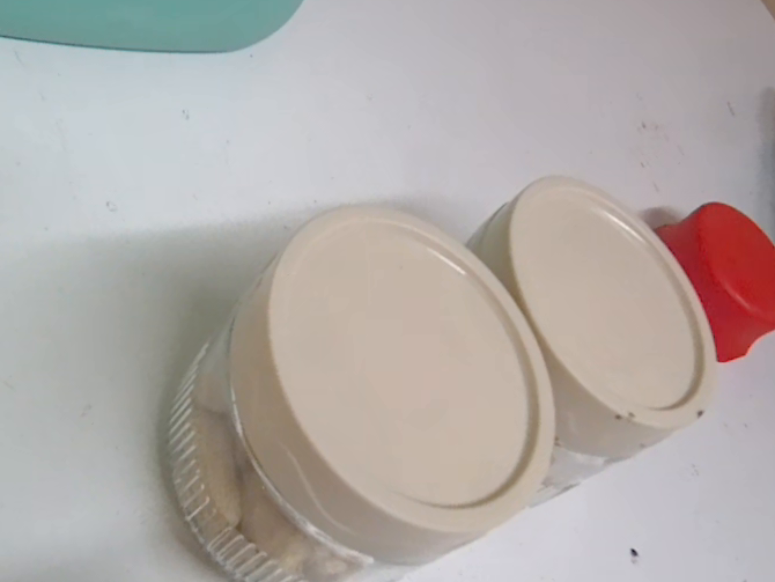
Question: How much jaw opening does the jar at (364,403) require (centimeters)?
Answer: 6.8 cm

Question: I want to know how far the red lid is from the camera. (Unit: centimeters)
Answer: 35.5 cm

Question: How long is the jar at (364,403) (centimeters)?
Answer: 9.9 cm

